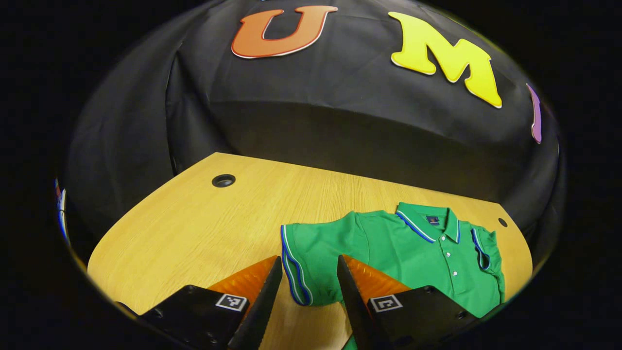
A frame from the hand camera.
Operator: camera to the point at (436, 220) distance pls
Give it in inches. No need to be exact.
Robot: approximately 9 in
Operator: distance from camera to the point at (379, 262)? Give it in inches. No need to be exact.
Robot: approximately 6 in
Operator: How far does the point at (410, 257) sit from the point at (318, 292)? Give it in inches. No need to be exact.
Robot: approximately 6 in
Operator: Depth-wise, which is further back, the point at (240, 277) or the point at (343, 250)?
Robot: the point at (343, 250)
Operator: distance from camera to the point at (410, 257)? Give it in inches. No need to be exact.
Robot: approximately 6 in
